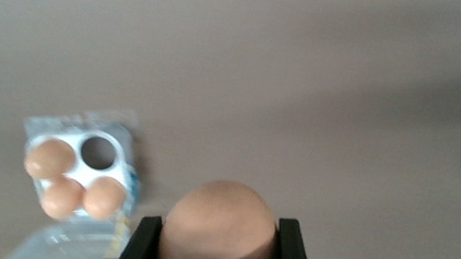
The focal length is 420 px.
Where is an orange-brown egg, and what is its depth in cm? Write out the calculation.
Location: (61, 200)
Edges: (46, 214), (78, 182)
Span in pixels = √((78 - 46)² + (214 - 182)²) = 45 px
Physical span ≈ 4.4 cm
Distance = focal length · physical span / span in pixels = 420 · 4.4 / 45 = 41.1 cm
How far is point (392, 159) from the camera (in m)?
0.432
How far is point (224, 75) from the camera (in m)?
0.423
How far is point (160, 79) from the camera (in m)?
0.432
